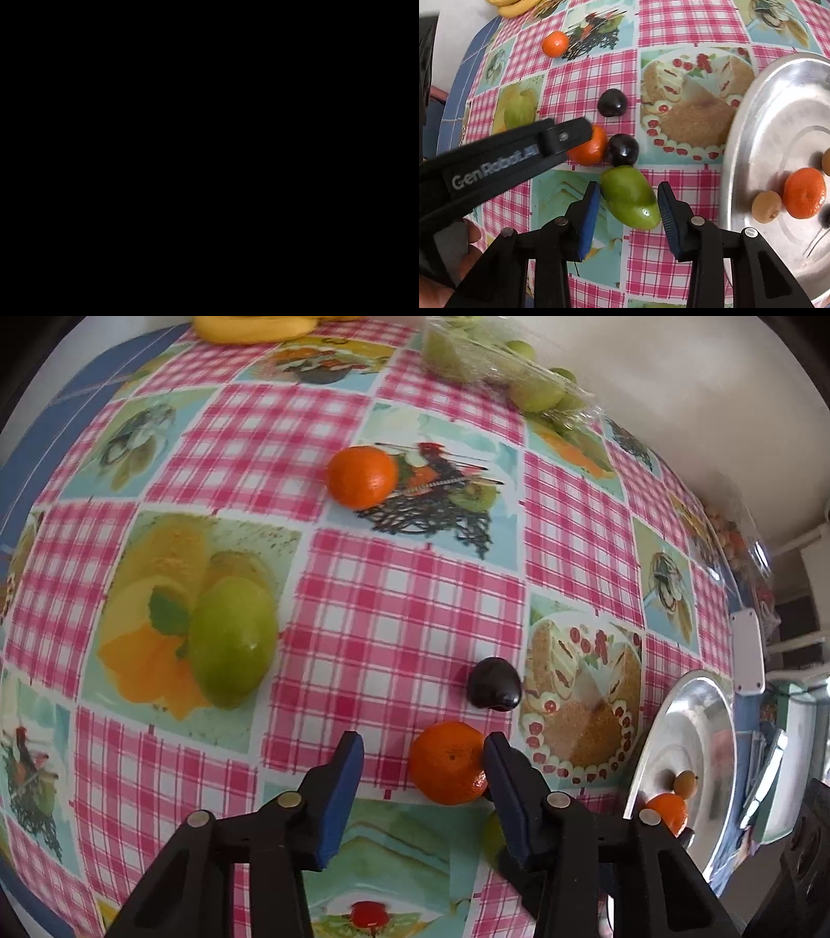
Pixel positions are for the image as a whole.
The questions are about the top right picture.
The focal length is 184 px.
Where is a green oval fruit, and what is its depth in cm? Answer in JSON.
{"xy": [629, 198], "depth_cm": 11.4}
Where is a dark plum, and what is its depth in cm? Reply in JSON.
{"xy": [622, 149], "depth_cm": 14.0}
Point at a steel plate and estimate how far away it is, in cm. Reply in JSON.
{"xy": [777, 113], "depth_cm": 12.0}
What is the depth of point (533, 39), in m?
0.253
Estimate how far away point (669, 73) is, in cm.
16.3
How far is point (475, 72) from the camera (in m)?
0.330
